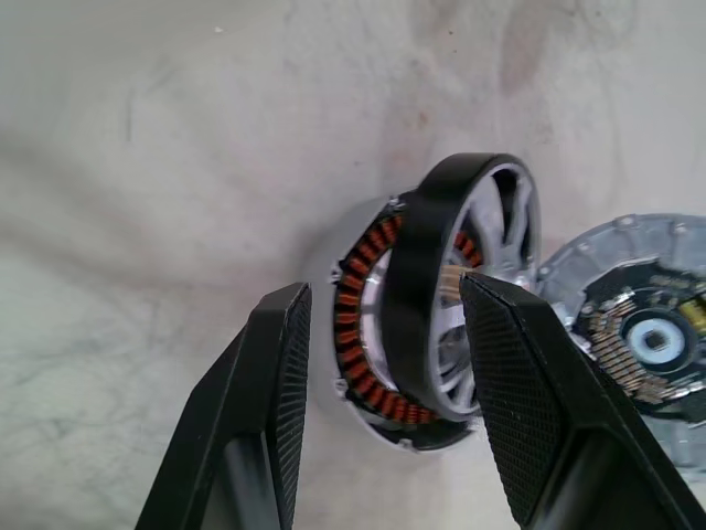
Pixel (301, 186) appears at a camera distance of 16.4 cm.
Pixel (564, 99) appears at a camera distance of 26.3 cm.
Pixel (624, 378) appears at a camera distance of 15.9 cm.
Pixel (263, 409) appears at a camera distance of 6.3 cm.
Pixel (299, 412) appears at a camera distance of 8.0 cm.
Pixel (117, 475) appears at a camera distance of 12.7 cm.
